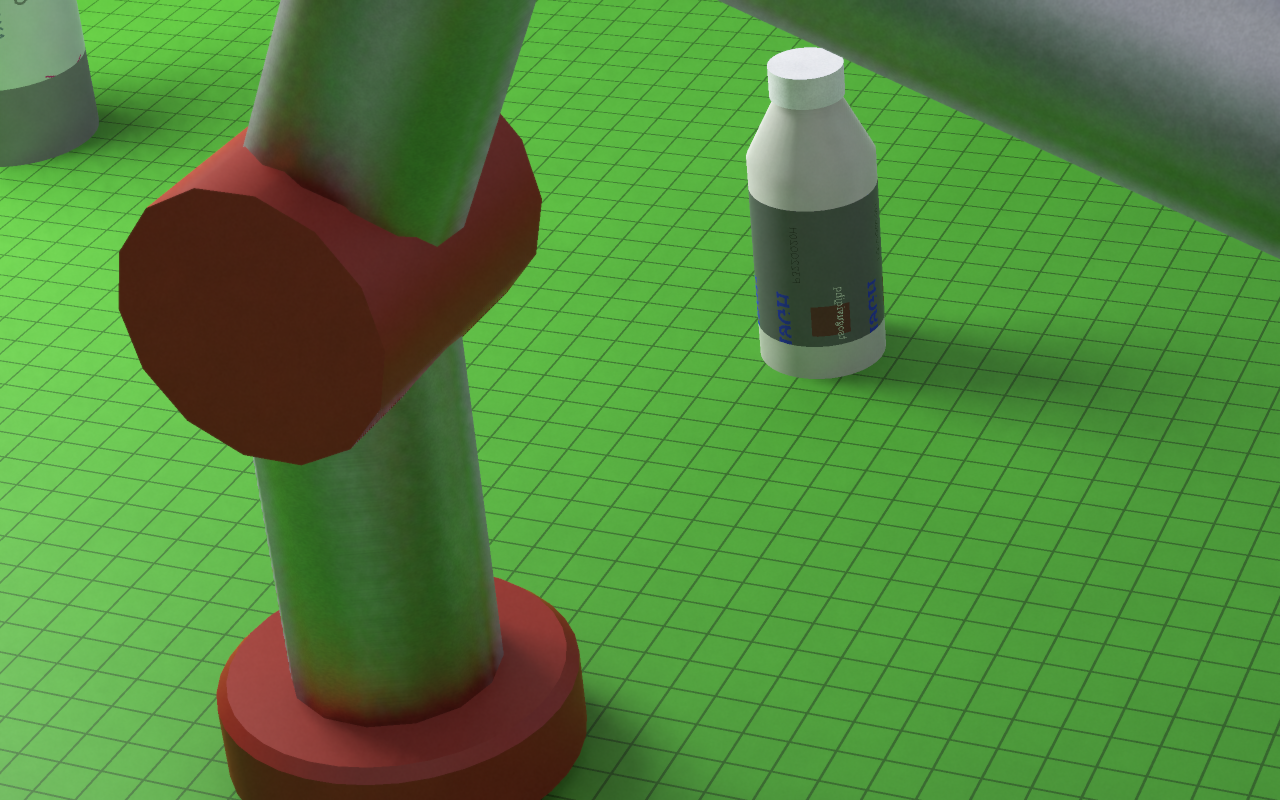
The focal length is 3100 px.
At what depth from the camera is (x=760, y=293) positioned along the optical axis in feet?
4.12

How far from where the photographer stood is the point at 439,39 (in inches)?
34.45

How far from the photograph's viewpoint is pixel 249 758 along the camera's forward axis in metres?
1.02

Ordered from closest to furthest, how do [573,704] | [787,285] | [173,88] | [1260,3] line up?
[1260,3], [573,704], [787,285], [173,88]

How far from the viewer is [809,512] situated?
117.1 centimetres

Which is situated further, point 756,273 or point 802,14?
point 756,273

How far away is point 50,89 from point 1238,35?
864mm

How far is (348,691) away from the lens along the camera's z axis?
1012 mm

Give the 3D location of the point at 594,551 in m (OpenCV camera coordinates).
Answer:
(-0.017, 0.057, 1.161)

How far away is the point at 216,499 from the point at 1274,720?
424mm

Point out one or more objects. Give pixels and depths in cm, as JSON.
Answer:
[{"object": "bottle", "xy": [815, 223], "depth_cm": 122.1}]

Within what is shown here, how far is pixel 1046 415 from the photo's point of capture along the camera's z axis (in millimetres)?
1218

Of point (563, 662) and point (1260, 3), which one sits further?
point (563, 662)

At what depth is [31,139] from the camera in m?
1.49

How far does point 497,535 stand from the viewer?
117.6 cm

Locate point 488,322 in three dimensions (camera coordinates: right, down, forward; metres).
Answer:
(-0.065, -0.033, 1.322)

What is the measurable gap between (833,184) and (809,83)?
41 millimetres

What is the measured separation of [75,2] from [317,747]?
1.964ft
